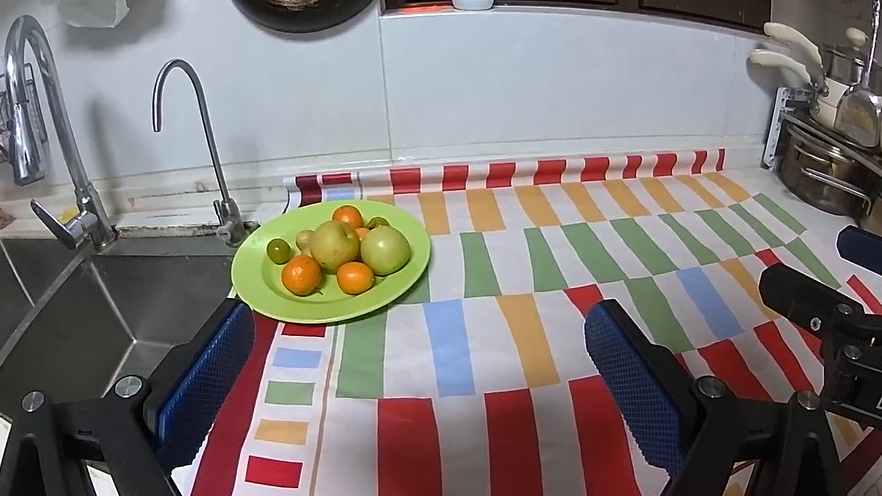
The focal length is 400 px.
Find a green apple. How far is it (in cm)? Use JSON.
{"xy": [385, 249], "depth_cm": 39.0}
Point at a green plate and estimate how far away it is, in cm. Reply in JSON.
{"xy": [268, 286], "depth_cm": 38.8}
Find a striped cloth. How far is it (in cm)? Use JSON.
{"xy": [490, 371], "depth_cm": 29.5}
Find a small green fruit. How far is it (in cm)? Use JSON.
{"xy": [277, 250], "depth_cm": 42.2}
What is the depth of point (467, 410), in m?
0.264
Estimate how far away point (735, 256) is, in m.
0.377
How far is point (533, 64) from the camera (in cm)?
52.0
